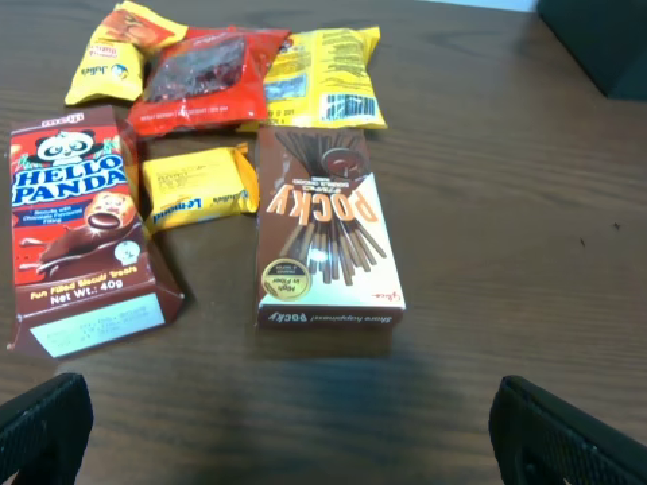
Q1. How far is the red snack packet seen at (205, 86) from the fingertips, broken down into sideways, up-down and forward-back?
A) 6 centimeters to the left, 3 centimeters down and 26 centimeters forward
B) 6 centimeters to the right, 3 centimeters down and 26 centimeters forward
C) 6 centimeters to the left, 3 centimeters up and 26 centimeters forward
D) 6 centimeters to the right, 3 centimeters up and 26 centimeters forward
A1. C) 6 centimeters to the left, 3 centimeters up and 26 centimeters forward

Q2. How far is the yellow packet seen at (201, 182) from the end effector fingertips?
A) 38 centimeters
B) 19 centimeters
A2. B) 19 centimeters

